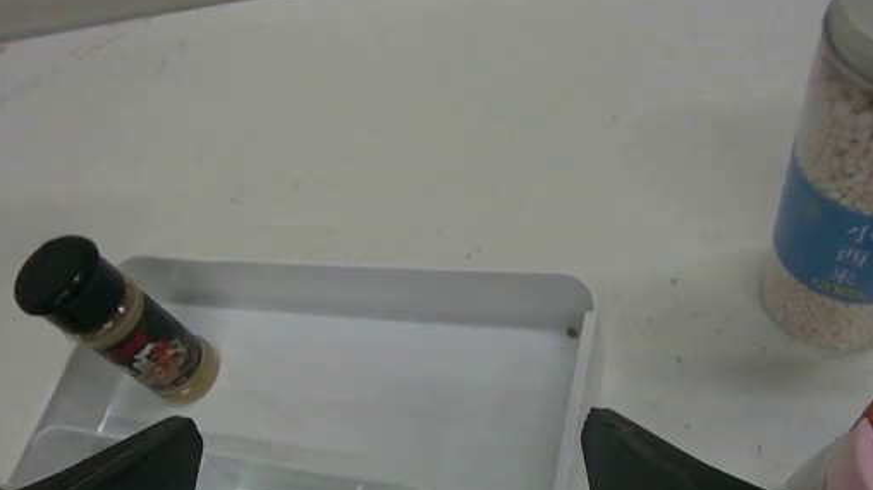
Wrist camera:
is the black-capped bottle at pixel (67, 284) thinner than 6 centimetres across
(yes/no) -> Yes
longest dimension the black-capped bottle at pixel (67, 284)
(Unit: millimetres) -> 109 millimetres
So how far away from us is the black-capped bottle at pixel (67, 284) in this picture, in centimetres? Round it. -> 28 centimetres
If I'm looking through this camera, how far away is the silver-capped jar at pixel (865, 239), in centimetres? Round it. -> 21 centimetres
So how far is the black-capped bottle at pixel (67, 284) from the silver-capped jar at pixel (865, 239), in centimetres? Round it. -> 30 centimetres
